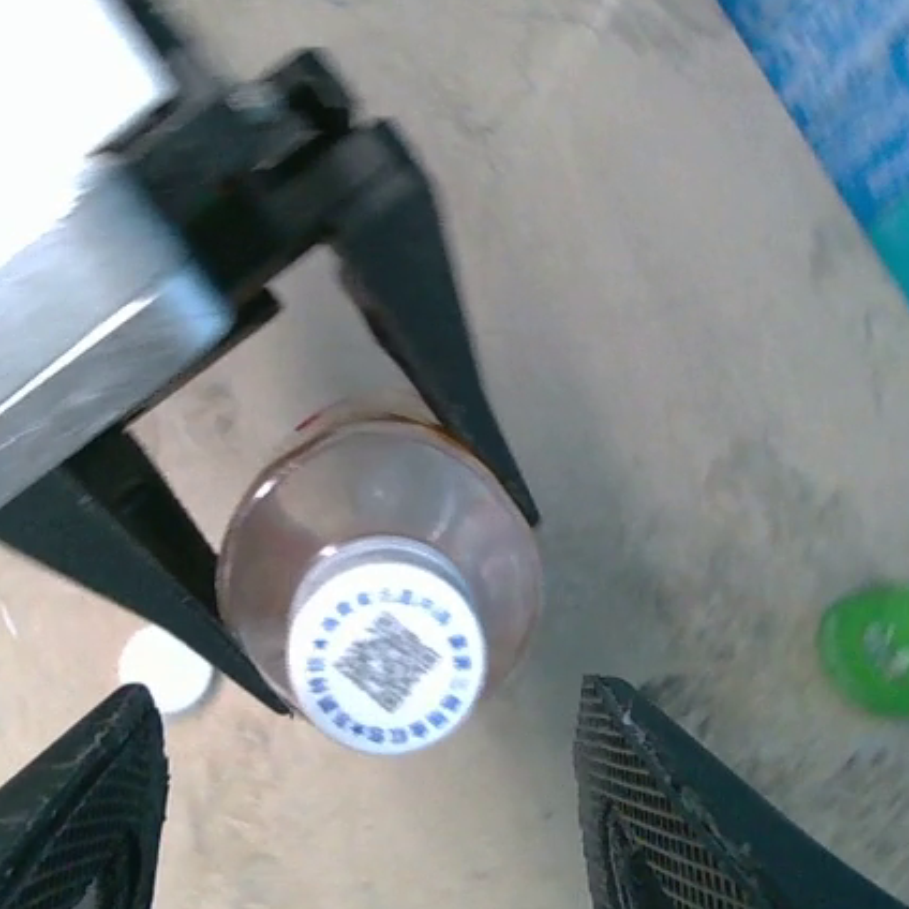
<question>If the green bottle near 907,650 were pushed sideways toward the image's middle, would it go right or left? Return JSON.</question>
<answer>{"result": "left"}</answer>
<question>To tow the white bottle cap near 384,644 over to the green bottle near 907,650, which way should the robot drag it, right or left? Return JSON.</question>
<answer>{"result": "right"}</answer>
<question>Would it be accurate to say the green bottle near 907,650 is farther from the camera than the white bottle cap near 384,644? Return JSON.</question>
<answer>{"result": "yes"}</answer>
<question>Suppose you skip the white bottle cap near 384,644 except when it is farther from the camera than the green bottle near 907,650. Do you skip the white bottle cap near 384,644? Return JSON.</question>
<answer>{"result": "yes"}</answer>
